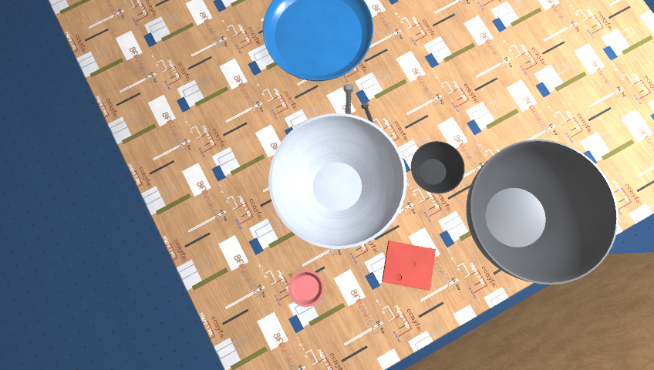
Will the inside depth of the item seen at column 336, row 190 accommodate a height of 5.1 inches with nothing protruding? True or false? false
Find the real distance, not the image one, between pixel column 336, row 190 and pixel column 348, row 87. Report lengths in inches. 7.5 inches
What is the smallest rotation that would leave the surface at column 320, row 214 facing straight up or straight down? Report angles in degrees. 36°
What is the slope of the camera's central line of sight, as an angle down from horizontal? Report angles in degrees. 80°
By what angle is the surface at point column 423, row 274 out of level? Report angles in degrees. 0°
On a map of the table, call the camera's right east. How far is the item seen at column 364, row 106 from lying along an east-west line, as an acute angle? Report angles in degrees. 70°
